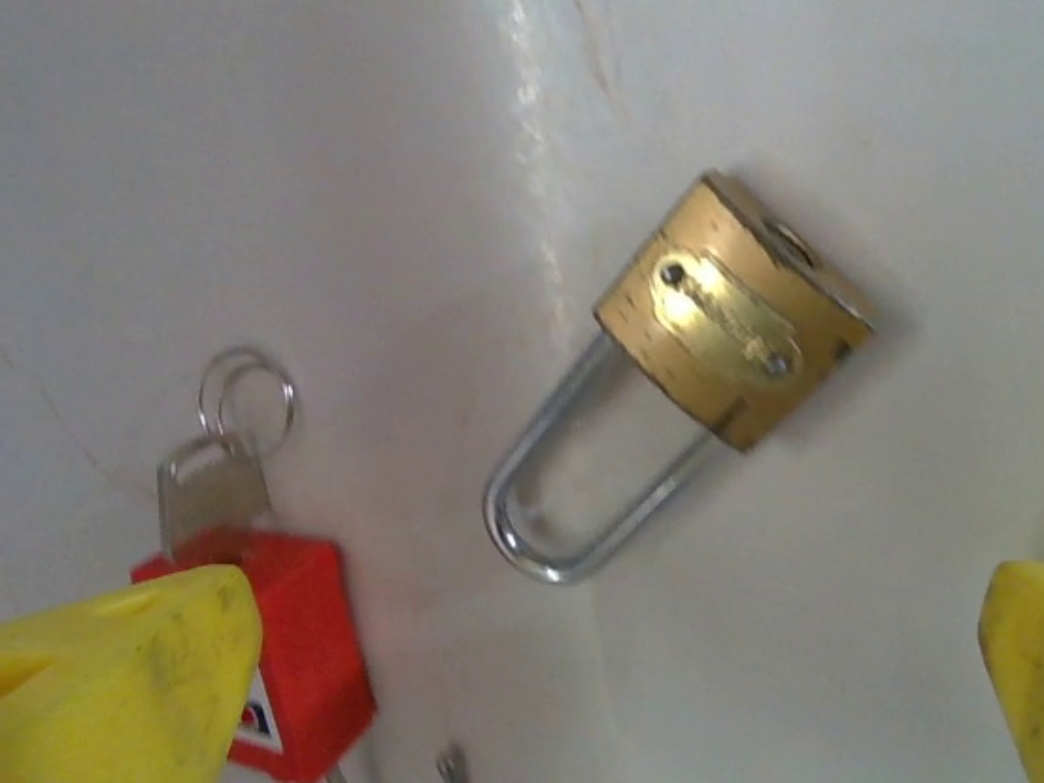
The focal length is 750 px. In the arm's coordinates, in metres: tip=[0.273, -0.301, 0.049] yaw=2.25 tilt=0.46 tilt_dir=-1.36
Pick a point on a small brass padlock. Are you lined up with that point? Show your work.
Small brass padlock: pixel (737, 333)
Going straight down, the gripper lands at: (690, 504)
Offset right in the image ≈ 0.009 m
Offset up in the image ≈ 0.032 m
Image right, in the arm's axes = (cos(yaw), sin(yaw)) = (cos(2.25), sin(2.25)) = (-0.628, 0.778)
Image up, in the arm's axes = (-sin(yaw), cos(yaw)) = (-0.778, -0.628)
Move = offset right × image right + offset up × image up = 0.009 × (-0.628, 0.778) + 0.032 × (-0.778, -0.628) = (-0.031, -0.013) m
Goal = tip + move = (0.273, -0.301) + (-0.031, -0.013) = (0.242, -0.314) m
Distance to move = √((-0.031)² + (-0.013)²) = 0.034 m
Lined up (within 0.02 m)? 0.034 ≥ 0.02, so no
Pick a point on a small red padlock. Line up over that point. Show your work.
Small red padlock: pixel (293, 642)
Going straight down, the gripper lands at: (690, 504)
Offset right in the image ≈ -0.075 m
Offset up in the image ≈ -0.036 m
Image right, in the arm's axes = (cos(yaw), sin(yaw)) = (cos(2.25), sin(2.25)) = (-0.628, 0.778)
Image up, in the arm's axes = (-sin(yaw), cos(yaw)) = (-0.778, -0.628)
Move = offset right × image right + offset up × image up = -0.075 × (-0.628, 0.778) + (-0.036) × (-0.778, -0.628) = (0.075, -0.036) m
Goal = tip + move = (0.273, -0.301) + (0.075, -0.036) = (0.348, -0.337) m
Distance to move = √(0.075² + (-0.036)²) = 0.083 m
Lined up before moving (within 0.02 m)? 0.083 ≥ 0.02, so no
